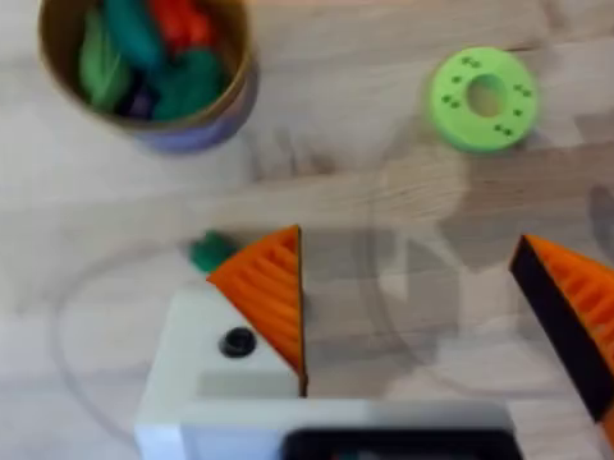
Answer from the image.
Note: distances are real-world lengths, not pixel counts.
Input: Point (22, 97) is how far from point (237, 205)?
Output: about 202 mm
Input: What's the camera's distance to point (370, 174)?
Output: about 398 mm
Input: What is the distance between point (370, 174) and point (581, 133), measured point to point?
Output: about 191 mm
